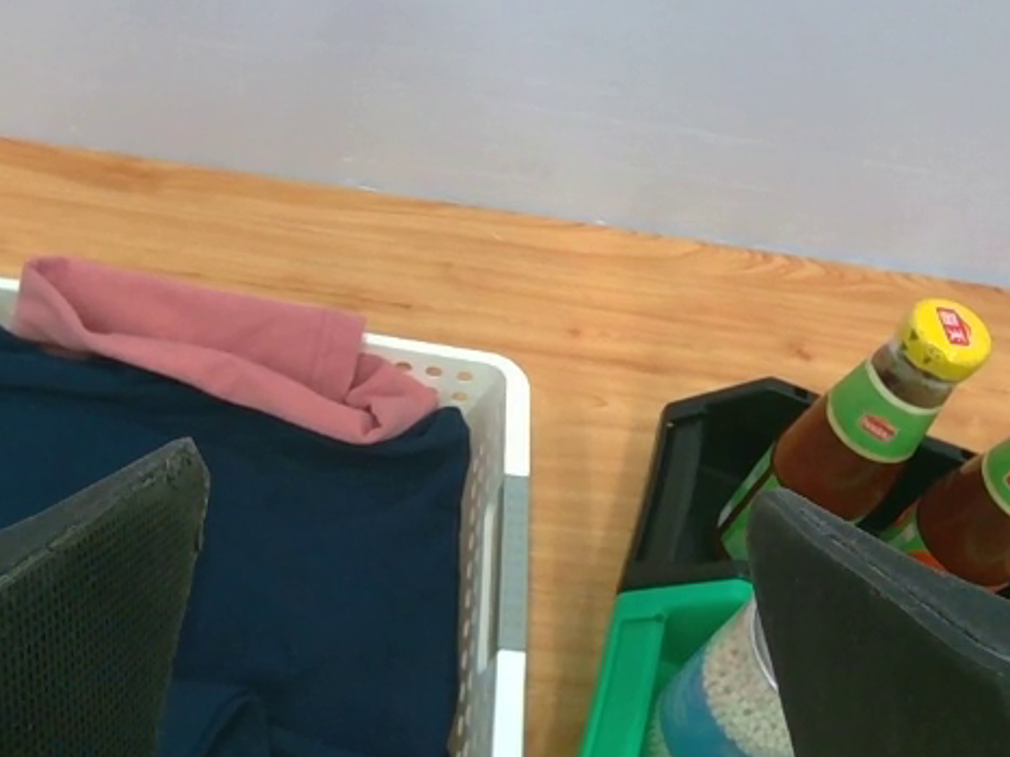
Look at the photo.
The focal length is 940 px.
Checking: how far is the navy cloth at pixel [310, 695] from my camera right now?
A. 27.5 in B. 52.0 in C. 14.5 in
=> C
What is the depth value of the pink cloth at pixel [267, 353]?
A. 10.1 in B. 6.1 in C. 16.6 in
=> C
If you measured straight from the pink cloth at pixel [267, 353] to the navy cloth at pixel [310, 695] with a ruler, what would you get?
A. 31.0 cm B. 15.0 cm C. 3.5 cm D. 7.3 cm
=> B
